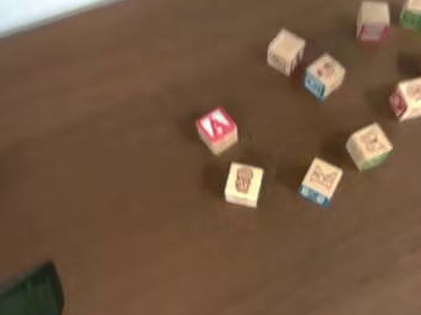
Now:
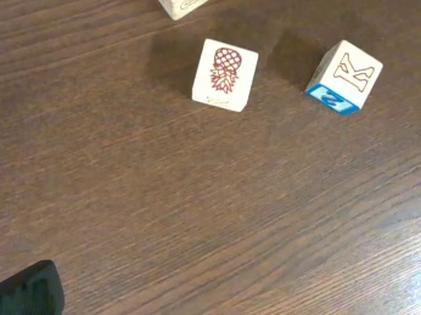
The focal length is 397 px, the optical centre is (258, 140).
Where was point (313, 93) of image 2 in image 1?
[302, 192]
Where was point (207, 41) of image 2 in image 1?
[232, 164]
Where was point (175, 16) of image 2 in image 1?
[216, 152]
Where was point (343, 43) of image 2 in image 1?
[315, 159]
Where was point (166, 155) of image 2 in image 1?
[211, 237]
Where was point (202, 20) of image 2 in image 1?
[232, 154]
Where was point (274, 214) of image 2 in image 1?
[282, 274]
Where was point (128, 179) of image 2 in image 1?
[188, 253]
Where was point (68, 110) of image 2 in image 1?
[154, 211]
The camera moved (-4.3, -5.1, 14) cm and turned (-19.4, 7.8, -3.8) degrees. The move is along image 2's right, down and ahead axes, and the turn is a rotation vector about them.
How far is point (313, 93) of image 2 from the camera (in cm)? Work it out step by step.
Same point in image 1: (302, 192)
Lens distortion: small
With the camera's turn undone = (302, 192) rotated by (19.4, -7.8, 3.8) degrees = (248, 57)
Shift in x = 248 - 313 = -65 px
Pixels from centre = 248 - 258 = -10 px
Depth = (focal length * move right - pixels from centre * move ahead) / shift = (397 * (-4.3) - (-10) * 14) / (-65) = (-1707.1 - (-140)) / (-65) = -1567.1 / (-65) = 24.1 cm
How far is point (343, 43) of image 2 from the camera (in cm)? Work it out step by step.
Same point in image 1: (315, 159)
Lens distortion: small
With the camera's turn undone = (315, 159) rotated by (19.4, -7.8, 3.8) degrees = (264, 24)
Shift in x = 264 - 343 = -79 px
Pixels from centre = 264 - 258 = 6 px
Depth = (focal length * move right - pixels from centre * move ahead) / shift = (397 * (-4.3) - 6 * 14) / (-79) = (-1707.1 - 84) / (-79) = -1791.1 / (-79) = 22.7 cm
